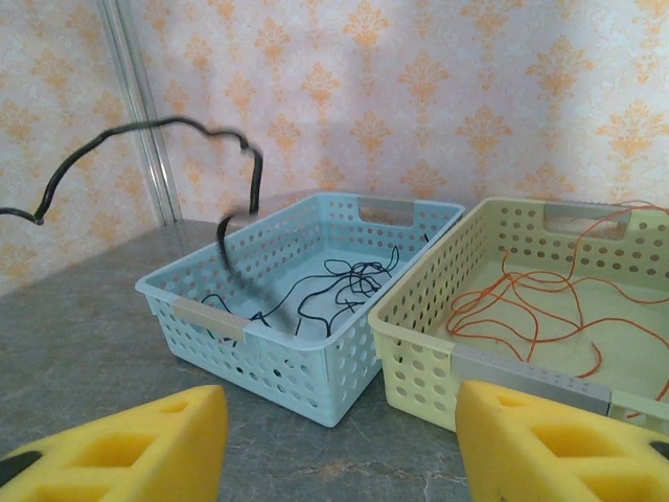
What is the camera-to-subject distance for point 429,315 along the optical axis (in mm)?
367

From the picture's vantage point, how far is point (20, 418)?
33.8 cm

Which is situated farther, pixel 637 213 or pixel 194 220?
pixel 194 220

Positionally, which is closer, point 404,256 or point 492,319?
point 492,319

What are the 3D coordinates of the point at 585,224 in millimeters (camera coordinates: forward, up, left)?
(434, 25, -265)

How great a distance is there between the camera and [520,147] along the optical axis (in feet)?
1.49

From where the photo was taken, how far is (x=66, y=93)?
2.022 feet

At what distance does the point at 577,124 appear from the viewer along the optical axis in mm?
418

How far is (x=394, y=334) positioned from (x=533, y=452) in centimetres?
19.9

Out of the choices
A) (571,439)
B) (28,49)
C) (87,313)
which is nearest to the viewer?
(571,439)

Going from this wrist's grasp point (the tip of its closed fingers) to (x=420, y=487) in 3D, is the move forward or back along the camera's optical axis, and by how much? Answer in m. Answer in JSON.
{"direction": "forward", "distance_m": 0.157}

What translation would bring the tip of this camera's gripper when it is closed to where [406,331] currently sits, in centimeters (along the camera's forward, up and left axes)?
(16.7, -1.8, -4.3)

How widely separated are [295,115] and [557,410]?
1.842 feet

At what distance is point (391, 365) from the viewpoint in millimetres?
286

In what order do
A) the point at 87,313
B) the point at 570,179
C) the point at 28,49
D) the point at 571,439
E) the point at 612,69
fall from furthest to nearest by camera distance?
the point at 28,49
the point at 87,313
the point at 570,179
the point at 612,69
the point at 571,439

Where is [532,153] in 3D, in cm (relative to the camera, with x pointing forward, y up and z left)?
(45.0, 10.4, -21.5)

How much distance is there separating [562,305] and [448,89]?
0.27m

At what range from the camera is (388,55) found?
0.49m

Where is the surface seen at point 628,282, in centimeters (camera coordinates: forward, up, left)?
(42.2, -3.7, -30.3)

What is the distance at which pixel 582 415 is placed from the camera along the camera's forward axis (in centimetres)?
7.2

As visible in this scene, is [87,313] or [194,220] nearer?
[87,313]

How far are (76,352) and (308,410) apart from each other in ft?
0.90

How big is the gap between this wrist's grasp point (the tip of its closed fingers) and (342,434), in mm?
223

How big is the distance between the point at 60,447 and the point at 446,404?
0.816 ft

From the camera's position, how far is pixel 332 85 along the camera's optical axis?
0.54 metres

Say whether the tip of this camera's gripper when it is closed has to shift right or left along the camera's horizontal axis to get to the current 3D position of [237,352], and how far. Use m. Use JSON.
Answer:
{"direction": "left", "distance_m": 0.079}

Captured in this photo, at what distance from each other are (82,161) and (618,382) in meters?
0.75
